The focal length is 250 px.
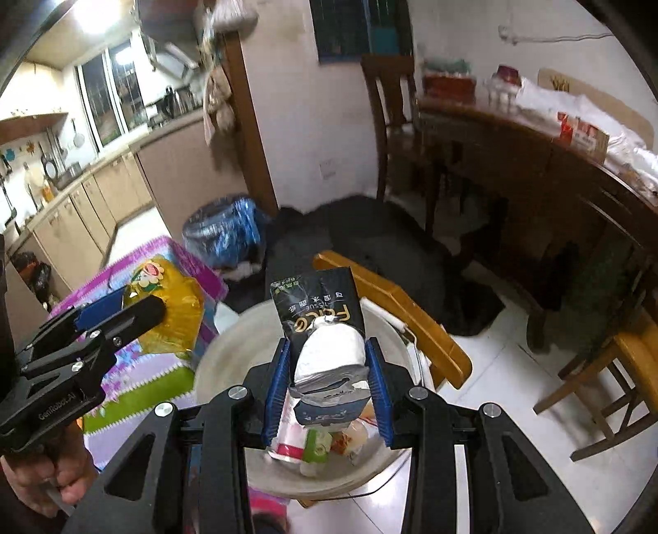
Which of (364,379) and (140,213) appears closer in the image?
(364,379)

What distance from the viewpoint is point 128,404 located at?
0.253 m

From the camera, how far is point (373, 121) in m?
1.183

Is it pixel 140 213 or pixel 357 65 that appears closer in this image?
pixel 357 65

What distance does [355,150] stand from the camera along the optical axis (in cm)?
124.6

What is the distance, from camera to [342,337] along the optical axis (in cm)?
10.5

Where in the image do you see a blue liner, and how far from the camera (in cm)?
(223, 230), 96.8 cm

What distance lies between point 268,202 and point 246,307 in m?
0.518

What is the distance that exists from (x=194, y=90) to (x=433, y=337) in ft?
6.937

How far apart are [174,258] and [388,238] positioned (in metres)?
0.787

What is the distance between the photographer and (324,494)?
0.557 ft

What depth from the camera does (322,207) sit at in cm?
128.5

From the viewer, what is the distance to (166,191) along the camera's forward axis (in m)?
1.064

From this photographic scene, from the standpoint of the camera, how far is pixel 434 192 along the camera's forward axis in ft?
3.532

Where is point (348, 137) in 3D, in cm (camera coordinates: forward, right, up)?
(117.6, 10.1, 75.1)

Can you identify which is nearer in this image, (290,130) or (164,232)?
(290,130)

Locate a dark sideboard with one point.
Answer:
(554,164)

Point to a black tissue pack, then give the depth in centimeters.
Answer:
(325, 349), 10.2 centimeters

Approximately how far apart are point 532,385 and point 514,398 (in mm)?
99

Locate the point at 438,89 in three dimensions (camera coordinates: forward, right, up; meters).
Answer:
(1.046, 0.635, 1.105)
